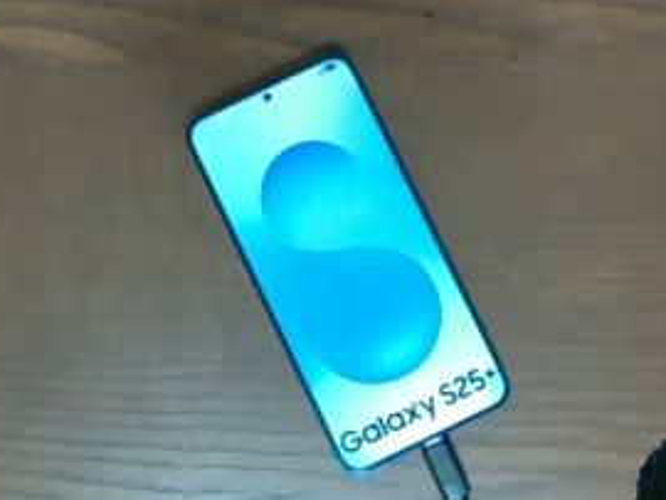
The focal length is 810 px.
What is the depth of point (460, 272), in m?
0.33
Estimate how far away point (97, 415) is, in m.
0.33
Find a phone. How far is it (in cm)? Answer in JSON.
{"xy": [388, 343], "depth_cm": 32.0}
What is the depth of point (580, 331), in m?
0.33
